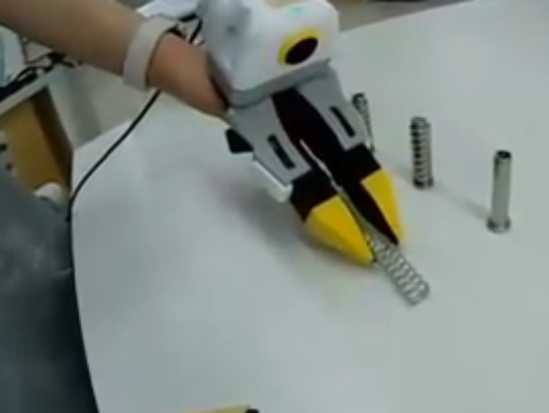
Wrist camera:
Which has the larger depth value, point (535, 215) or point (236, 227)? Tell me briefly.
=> Looks like point (236, 227).
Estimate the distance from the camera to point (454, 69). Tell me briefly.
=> Somewhere near 51.1 centimetres.
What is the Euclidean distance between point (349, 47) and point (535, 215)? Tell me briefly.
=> approx 50.8 centimetres
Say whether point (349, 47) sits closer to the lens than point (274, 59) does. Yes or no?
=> no
